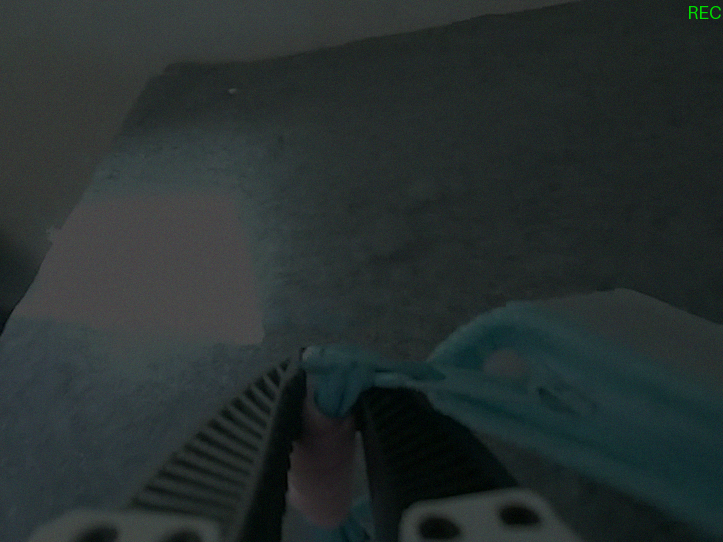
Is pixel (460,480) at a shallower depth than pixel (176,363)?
Yes
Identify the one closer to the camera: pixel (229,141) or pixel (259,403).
pixel (259,403)
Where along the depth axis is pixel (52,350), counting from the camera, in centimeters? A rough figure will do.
36
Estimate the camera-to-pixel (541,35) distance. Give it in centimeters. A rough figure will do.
37
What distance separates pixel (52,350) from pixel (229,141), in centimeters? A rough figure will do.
20
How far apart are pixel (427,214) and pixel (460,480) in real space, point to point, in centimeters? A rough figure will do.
25
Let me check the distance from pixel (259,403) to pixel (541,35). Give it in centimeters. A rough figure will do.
37
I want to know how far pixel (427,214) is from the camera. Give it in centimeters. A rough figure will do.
32
